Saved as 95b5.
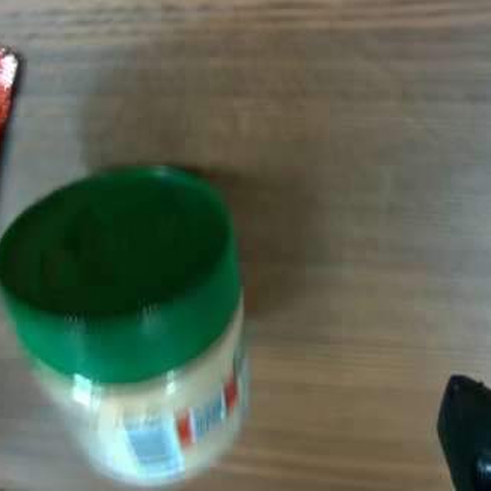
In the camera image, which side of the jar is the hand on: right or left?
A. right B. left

A

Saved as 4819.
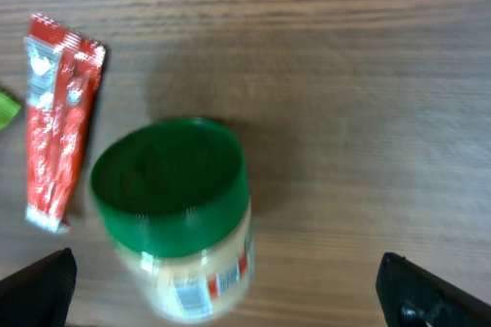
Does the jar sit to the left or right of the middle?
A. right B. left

B

